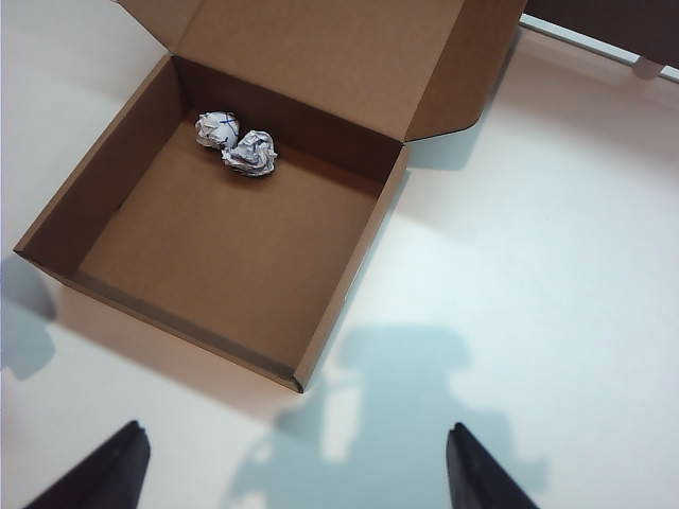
How far must the fingertips go to be at the brown box seen at x=239, y=264 in cm? Roughly is fine.

29 cm

